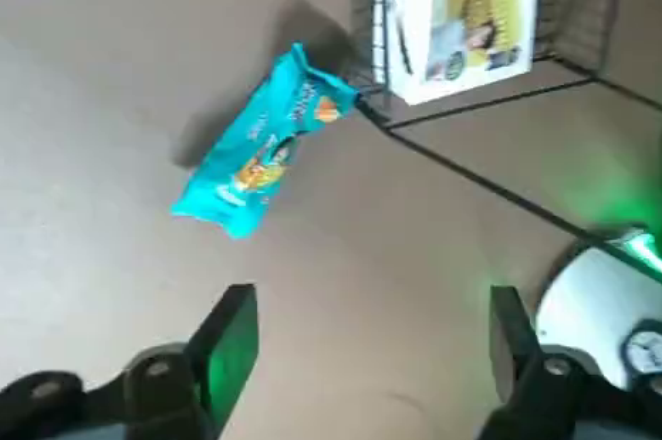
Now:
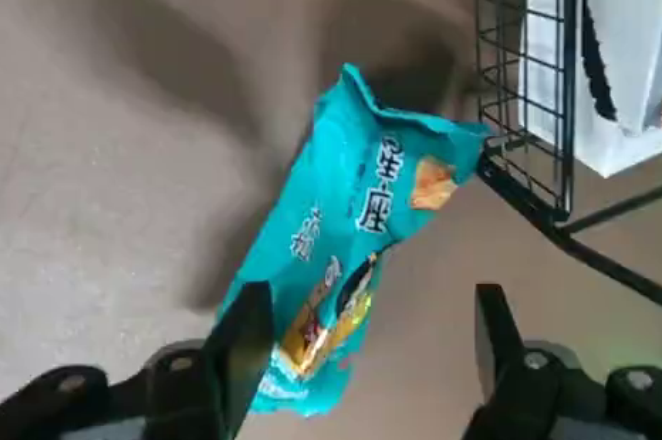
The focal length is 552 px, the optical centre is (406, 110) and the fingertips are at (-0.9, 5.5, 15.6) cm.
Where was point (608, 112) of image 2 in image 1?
[409, 71]
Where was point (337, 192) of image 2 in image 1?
[279, 101]
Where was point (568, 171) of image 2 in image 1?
[388, 97]
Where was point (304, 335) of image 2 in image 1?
[250, 170]
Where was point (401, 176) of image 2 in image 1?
[312, 100]
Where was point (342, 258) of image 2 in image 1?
[277, 133]
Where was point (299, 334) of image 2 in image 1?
[247, 170]
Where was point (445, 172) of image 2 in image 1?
[334, 105]
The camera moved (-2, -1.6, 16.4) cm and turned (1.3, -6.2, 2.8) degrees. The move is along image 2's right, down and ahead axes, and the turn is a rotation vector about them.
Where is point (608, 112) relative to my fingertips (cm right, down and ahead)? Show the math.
In image 1: (409, 71)
Lens distortion: small
Without the rotation = (409, 71) rotated by (-1.3, 6.2, -2.8) degrees = (467, 82)
Disparity in x = 467 - 608 = -141 px
Pixels from centre = 467 - 406 = 61 px
Depth = (focal length · move right - pixels from centre · move ahead) / disparity = (552 · (-2) - 61 · 16.4) / (-141) = (-1104 - 1000.4) / (-141) = -2104.4 / (-141) = 14.9 cm
Right of the camera = (x - centre x) · depth / focal length = (608 - 406) · 14.9 / 552 = 5.5 cm
Down from the camera = (y - centre y) · depth / focal length = (112 - 110) · 14.9 / 552 = 0.1 cm
Offset = (right, down, depth) - fingertips = (5.5, 0.1, 14.9) - (-0.9, 5.5, 15.6) = (6.4, -5.4, -0.7) cm
Is that point where the fingertips would close? no
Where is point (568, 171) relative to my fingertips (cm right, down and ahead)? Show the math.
In image 1: (388, 97)
Lens distortion: small
Without the rotation = (388, 97) rotated by (-1.3, 6.2, -2.8) degrees = (447, 109)
Disparity in x = 447 - 568 = -121 px
Pixels from centre = 447 - 406 = 41 px
Depth = (focal length · move right - pixels from centre · move ahead) / disparity = (552 · (-2) - 41 · 16.4) / (-121) = (-1104 - 672.4) / (-121) = -1776.4 / (-121) = 14.7 cm
Right of the camera = (x - centre x) · depth / focal length = (568 - 406) · 14.7 / 552 = 4.3 cm
Down from the camera = (y - centre y) · depth / focal length = (171 - 110) · 14.7 / 552 = 1.6 cm
Offset = (right, down, depth) - fingertips = (4.3, 1.6, 14.7) - (-0.9, 5.5, 15.6) = (5.2, -3.9, -0.9) cm
Is that point where the fingertips would close? no
